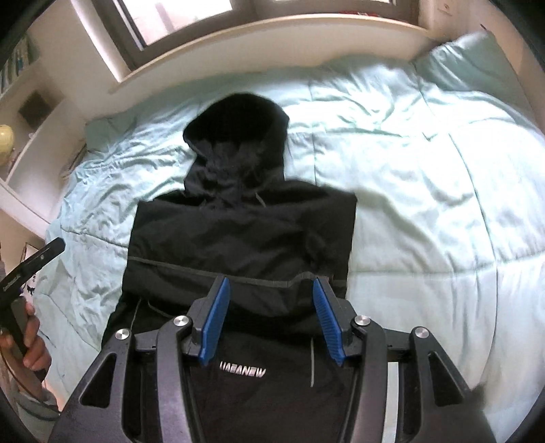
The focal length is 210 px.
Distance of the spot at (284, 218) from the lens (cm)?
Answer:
About 33.7 centimetres.
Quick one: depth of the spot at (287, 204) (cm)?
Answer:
About 35.7 centimetres.
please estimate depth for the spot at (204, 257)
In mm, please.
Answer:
About 322 millimetres.
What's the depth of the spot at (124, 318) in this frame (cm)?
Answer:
About 34.8 centimetres.
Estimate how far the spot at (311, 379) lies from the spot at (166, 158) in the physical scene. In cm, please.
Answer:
About 63.2 centimetres.
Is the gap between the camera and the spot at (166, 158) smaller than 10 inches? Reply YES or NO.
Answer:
NO.
